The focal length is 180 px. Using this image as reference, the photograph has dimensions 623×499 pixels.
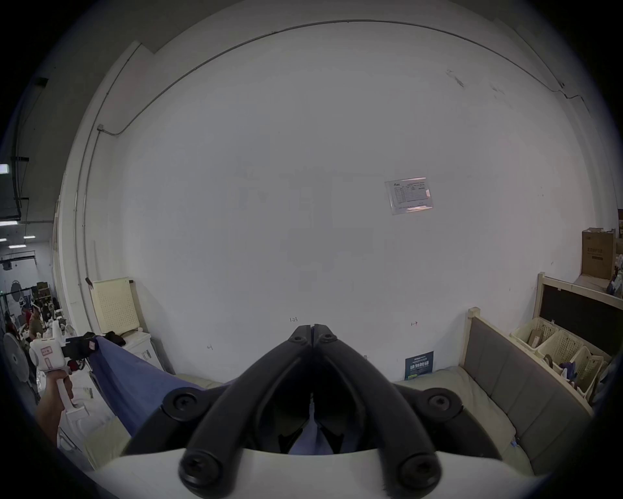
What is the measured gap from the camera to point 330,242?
0.86m

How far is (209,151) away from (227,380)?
152.7 centimetres

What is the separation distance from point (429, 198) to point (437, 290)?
1.525 feet

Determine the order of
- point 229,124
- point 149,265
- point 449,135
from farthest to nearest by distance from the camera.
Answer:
point 149,265 > point 229,124 > point 449,135

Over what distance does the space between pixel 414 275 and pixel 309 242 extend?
1.766 ft

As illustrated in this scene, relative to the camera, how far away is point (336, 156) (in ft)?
2.72

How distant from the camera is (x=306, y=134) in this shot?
2.769ft

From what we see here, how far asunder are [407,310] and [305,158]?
3.004ft

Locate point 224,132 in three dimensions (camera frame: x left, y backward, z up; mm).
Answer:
(537, -910, 722)

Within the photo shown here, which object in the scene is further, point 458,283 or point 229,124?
point 229,124

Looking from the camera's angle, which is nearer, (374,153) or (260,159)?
(374,153)

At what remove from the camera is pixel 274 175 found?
0.88 metres

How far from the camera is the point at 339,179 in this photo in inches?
32.87

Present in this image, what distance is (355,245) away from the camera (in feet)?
2.75

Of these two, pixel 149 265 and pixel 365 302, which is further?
pixel 149 265

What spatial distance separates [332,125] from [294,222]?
1.804 ft

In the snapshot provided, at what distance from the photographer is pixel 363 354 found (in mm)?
853

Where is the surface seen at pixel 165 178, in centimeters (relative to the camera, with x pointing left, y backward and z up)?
(105.8, -100.1, 51.4)

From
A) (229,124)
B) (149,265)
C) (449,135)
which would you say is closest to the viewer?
(449,135)

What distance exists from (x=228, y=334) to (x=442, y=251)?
4.173 feet

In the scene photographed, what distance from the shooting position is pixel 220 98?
0.91 m

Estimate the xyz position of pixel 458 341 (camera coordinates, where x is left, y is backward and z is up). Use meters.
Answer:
(-0.843, -0.752, -0.526)

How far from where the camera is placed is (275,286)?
90.5 cm
